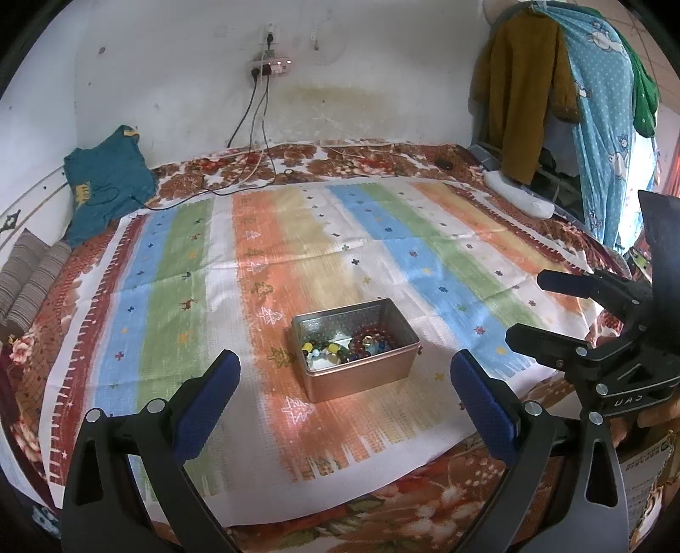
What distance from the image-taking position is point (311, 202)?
754mm

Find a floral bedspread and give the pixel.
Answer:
(382, 511)

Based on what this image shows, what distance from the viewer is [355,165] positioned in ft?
3.40

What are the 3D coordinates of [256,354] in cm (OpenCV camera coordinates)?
(-12.3, 10.3, 34.0)

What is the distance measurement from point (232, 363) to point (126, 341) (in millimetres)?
390

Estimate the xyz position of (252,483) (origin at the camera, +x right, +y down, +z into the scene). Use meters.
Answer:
(-0.097, 0.212, 0.199)

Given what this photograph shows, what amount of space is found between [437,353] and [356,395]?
5.40 inches

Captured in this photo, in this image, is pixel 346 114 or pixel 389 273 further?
pixel 346 114

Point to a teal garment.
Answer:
(106, 183)

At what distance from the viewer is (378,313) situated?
0.38m

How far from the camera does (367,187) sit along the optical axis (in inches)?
35.07

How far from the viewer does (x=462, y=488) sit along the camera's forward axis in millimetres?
181

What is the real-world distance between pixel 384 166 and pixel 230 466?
1.15 metres

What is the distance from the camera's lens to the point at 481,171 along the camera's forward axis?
1148 mm

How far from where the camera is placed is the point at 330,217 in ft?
2.25

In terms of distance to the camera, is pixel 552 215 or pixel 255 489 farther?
pixel 552 215

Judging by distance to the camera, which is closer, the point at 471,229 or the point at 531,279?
the point at 531,279

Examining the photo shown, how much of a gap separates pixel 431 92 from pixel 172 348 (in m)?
1.53

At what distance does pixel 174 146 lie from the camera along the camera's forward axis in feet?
2.88

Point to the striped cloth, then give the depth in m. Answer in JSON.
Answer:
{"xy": [297, 263], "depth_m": 0.520}

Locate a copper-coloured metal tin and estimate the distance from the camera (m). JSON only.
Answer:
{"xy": [361, 374], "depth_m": 0.291}
